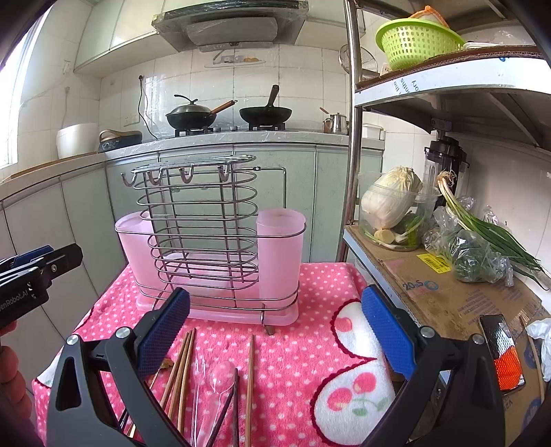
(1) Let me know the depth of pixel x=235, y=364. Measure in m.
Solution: 0.233 meters
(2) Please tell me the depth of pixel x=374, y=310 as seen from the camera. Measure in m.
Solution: 0.095 meters
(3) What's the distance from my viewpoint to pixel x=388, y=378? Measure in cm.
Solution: 18.8 centimeters
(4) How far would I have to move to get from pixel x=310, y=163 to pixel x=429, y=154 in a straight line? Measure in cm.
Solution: 59.6 centimeters
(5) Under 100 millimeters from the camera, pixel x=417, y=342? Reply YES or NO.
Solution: YES
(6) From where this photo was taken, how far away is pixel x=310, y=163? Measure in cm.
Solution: 99.7 centimeters
